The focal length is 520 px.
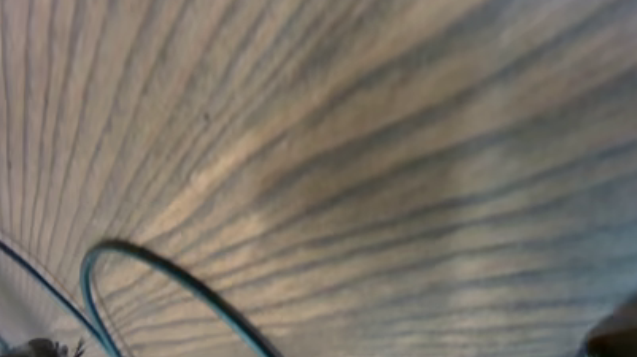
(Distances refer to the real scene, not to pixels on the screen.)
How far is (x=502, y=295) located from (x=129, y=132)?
0.367 ft

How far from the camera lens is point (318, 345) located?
0.503 feet

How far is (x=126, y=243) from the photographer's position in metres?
0.202

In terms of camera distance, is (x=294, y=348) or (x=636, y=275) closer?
(x=636, y=275)

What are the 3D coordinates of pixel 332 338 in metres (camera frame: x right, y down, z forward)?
(0.004, 0.046, 0.146)

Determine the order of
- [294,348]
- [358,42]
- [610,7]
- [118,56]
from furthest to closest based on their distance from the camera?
[294,348] → [118,56] → [358,42] → [610,7]

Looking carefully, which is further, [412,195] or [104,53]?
[104,53]

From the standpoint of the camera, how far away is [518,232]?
0.089 meters

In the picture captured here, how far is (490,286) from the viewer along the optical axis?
0.100m

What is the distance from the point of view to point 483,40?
0.245ft

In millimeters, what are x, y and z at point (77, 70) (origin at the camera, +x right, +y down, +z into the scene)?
(-70, -32, 151)

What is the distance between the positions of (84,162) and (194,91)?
0.082m

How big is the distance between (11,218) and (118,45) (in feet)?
0.651

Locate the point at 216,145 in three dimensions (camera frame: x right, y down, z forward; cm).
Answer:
(-2.5, -0.8, 12.9)

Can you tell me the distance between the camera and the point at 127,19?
12.4 centimetres

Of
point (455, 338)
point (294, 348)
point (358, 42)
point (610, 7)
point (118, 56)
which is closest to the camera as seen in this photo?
point (610, 7)

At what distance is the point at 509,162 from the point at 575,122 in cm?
1.3

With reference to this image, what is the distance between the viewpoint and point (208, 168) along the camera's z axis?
0.138 m

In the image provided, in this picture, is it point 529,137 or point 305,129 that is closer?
point 529,137

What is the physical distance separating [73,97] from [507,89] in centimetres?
13.6

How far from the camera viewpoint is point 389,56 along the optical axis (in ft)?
0.281

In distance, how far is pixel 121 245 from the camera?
0.205 m

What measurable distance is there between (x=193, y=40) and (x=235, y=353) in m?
0.126
